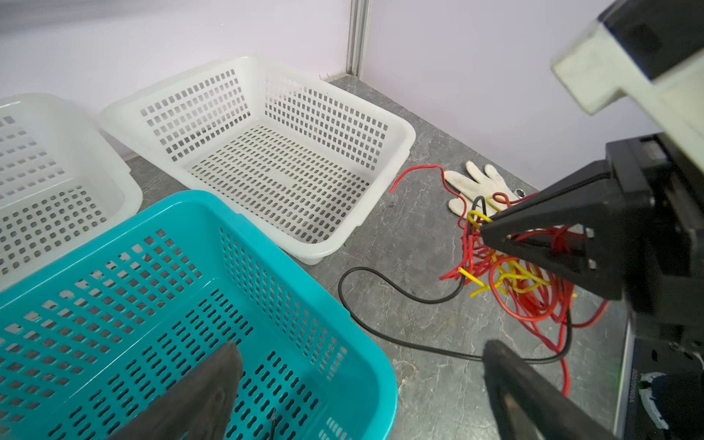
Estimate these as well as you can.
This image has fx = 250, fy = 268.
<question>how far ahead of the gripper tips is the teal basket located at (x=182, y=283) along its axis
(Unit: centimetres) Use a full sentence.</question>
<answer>The fingertips would draw even with the teal basket located at (x=182, y=283) after a forward move of 15.2 cm.</answer>
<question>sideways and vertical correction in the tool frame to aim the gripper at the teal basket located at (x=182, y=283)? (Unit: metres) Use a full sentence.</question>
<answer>The sideways and vertical offset from the gripper's axis to the teal basket located at (x=182, y=283) is 0.189 m to the left and 0.095 m down.</answer>
